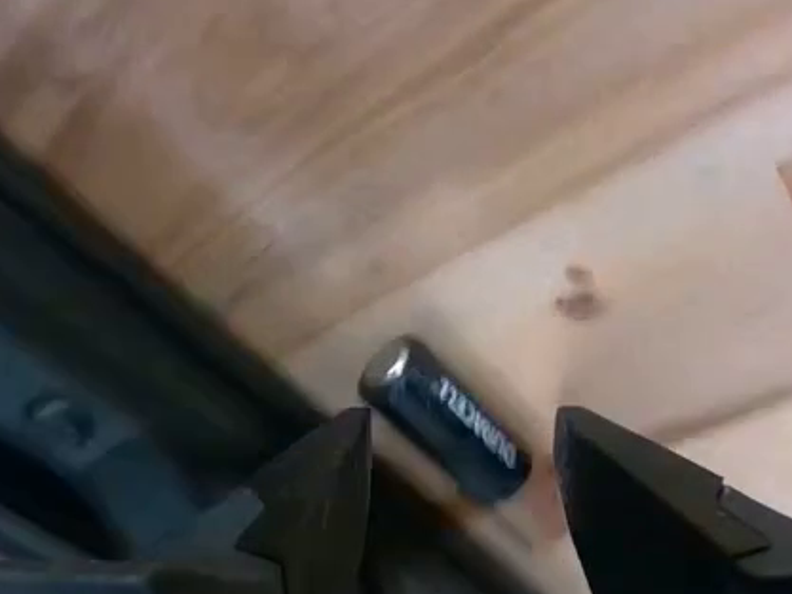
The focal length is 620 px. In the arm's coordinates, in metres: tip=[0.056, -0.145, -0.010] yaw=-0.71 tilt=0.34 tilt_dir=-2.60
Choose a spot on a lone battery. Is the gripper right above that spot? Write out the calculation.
Lone battery: pixel (445, 420)
Where the gripper would land: (472, 424)
Offset right in the image ≈ -0.005 m
Offset up in the image ≈ 0.001 m
Image right, in the arm's axes = (cos(yaw), sin(yaw)) = (cos(-0.71), sin(-0.71)) = (0.758, -0.652)
Image up, in the arm's axes = (-sin(yaw), cos(yaw)) = (0.652, 0.758)
Move = offset right * image right + offset up * image up = -0.005 * (0.758, -0.652) + 0.001 * (0.652, 0.758) = (-0.003, 0.004) m
Goal = tip + move = (0.056, -0.145) + (-0.003, 0.004) = (0.053, -0.141) m
Length of the move = sqrt((-0.003)^2 + 0.004^2) = 0.005 m
Lined up (within 0.02 m)? 0.005 < 0.02, so yes
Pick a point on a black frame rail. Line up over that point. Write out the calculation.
Black frame rail: pixel (12, 344)
Where the gripper would land: (472, 424)
Offset right in the image ≈ -0.071 m
Offset up in the image ≈ 0.023 m
Image right, in the arm's axes = (cos(yaw), sin(yaw)) = (cos(-0.71), sin(-0.71)) = (0.758, -0.652)
Image up, in the arm's axes = (-sin(yaw), cos(yaw)) = (0.652, 0.758)
Move = offset right * image right + offset up * image up = -0.071 * (0.758, -0.652) + 0.023 * (0.652, 0.758) = (-0.039, 0.064) m
Goal = tip + move = (0.056, -0.145) + (-0.039, 0.064) = (0.017, -0.081) m
Length of the move = sqrt((-0.039)^2 + 0.064^2) = 0.075 m
Lined up before the move (within 0.02 m)? 0.075 >= 0.02, so no
